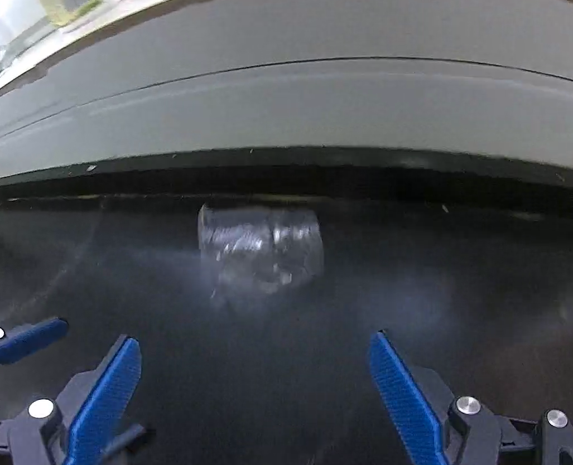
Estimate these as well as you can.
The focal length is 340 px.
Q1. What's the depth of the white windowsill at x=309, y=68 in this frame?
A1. roughly 18.7 centimeters

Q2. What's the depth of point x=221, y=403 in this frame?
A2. roughly 20.7 centimeters

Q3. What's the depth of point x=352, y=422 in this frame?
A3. roughly 18.3 centimeters

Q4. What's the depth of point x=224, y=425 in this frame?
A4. roughly 19.9 centimeters

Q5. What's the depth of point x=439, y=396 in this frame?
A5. roughly 7.8 centimeters

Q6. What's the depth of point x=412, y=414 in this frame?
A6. roughly 7.9 centimeters

